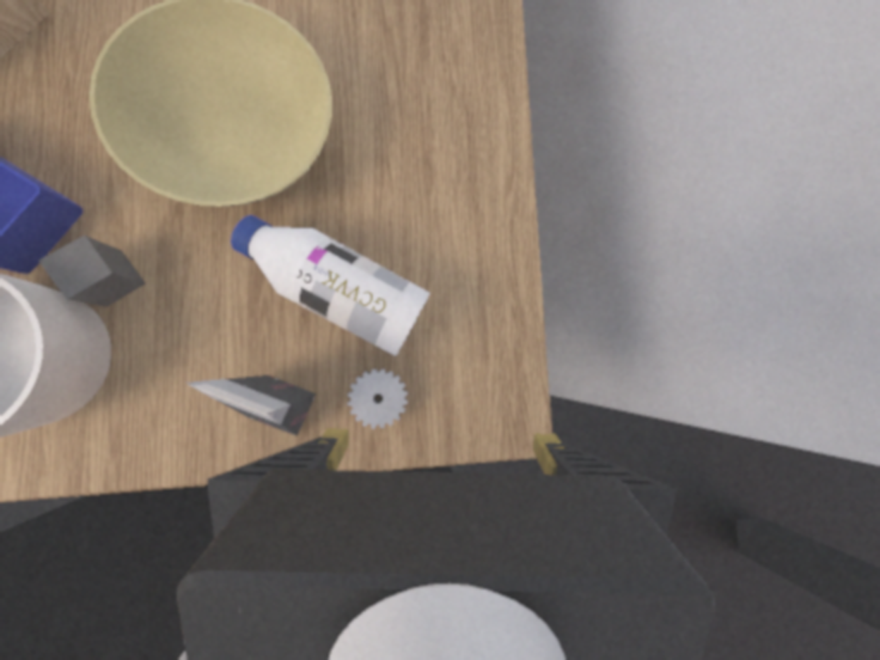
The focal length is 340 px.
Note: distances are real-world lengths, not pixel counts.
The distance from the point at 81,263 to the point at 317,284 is 164mm.
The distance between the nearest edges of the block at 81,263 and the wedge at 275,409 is 119mm.
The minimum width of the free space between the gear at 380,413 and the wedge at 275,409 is 28mm.
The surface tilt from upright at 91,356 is 6°.
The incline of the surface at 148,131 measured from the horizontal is 39°.
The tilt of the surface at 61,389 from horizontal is 86°.
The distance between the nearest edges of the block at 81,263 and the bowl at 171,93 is 52mm.
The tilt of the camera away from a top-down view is 9°.
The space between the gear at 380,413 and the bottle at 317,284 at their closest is 14mm.
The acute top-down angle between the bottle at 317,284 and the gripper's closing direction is 26°.
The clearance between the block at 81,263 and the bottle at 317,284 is 79mm.
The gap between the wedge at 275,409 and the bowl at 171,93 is 124mm.
